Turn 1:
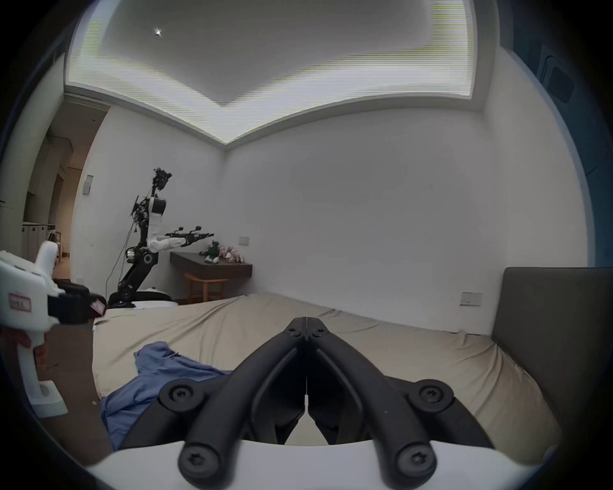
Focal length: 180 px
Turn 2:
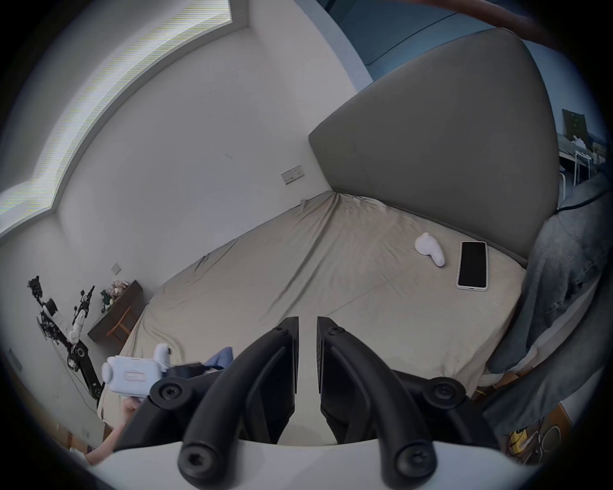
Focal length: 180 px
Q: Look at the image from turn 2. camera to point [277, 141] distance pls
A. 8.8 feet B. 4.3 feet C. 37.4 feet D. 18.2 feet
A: B.
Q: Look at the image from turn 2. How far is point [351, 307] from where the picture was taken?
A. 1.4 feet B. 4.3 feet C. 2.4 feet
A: A.
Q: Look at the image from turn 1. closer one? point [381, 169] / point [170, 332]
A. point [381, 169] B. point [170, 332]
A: B.
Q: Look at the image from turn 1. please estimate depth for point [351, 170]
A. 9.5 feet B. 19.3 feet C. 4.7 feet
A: C.
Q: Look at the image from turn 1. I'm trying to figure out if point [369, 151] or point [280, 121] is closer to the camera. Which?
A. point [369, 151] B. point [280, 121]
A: A.
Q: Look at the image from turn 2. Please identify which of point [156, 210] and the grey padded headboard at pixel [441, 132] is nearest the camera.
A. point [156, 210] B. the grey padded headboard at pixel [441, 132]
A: B.
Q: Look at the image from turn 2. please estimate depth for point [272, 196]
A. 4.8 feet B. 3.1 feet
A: A.
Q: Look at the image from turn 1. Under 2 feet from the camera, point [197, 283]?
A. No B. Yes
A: A.
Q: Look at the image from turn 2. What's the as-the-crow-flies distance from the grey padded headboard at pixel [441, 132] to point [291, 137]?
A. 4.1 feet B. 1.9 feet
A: A.
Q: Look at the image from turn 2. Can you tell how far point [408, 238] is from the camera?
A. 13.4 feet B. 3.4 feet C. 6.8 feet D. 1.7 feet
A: D.
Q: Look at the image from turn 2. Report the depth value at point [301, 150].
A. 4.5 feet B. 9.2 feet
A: A.
